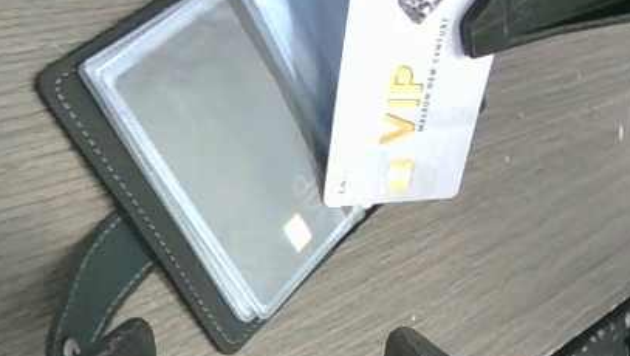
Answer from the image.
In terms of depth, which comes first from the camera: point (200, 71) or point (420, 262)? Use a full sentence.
Checking point (200, 71) against point (420, 262), the one with less depth is point (200, 71).
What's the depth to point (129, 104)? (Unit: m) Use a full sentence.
From the lens, point (129, 104) is about 0.190 m away.
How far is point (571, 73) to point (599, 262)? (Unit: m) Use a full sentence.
The Euclidean distance from point (571, 73) to point (599, 262) measures 0.105 m.
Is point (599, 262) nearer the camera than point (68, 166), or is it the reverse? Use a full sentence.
For point (599, 262) versus point (68, 166), closer to the camera is point (68, 166).
